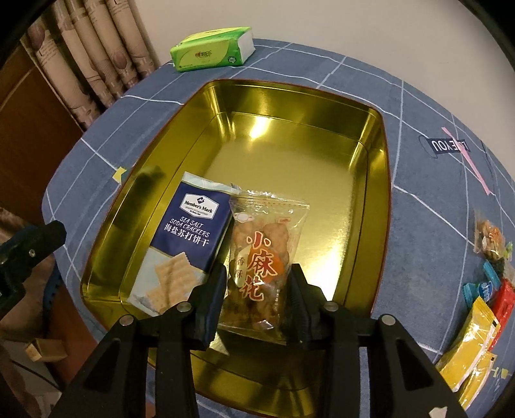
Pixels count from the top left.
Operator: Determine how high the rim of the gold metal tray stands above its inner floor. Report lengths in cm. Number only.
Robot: 4.5
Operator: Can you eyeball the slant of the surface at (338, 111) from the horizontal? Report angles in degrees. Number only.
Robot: 89
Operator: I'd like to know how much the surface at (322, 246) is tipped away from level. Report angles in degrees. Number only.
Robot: 1
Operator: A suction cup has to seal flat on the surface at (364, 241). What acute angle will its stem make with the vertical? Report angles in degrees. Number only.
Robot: 88
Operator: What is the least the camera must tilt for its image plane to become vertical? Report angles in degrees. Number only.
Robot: 65
